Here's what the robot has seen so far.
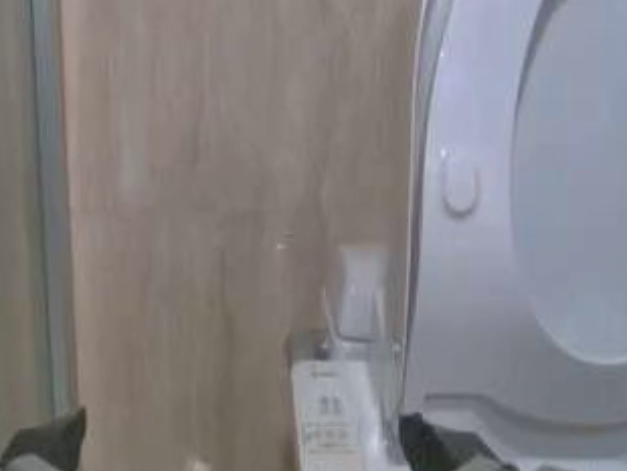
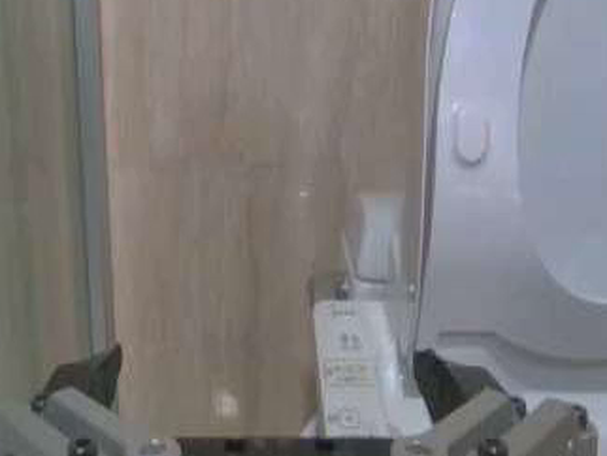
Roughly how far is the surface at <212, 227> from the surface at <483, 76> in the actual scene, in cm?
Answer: 51.5 centimeters
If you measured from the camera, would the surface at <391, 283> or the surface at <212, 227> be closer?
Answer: the surface at <391, 283>
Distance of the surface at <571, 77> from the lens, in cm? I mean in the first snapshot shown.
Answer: 68.2 centimeters
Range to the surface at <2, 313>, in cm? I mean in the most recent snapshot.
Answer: 68.0 centimeters
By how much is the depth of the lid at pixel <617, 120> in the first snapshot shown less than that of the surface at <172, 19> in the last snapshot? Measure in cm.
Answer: 20.9 centimeters
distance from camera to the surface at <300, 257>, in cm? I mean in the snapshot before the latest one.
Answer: 99.2 centimeters
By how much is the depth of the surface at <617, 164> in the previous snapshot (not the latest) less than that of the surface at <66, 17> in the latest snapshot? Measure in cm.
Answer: 16.5 centimeters
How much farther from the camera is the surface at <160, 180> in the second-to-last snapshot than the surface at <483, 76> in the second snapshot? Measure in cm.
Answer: 34.1 centimeters
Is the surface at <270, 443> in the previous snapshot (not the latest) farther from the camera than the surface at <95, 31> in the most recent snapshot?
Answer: yes
